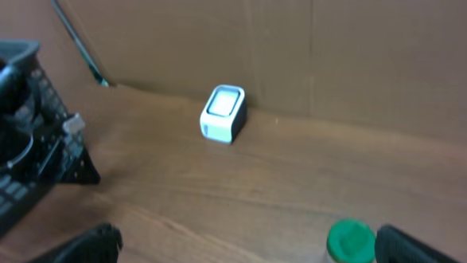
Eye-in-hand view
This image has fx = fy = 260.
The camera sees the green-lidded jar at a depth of 357 millimetres.
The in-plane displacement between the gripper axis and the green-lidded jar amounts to 136 millimetres right and 200 millimetres down.
